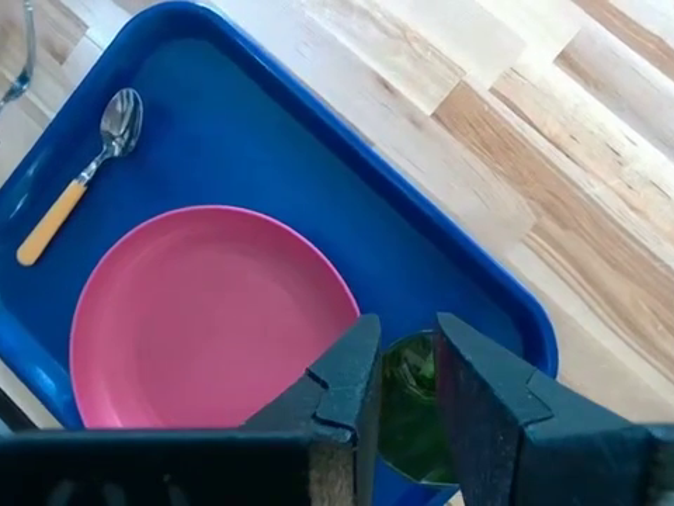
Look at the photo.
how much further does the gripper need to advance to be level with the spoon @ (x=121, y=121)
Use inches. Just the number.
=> 12.2
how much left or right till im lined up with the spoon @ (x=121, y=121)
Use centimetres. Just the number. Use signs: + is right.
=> -22.4
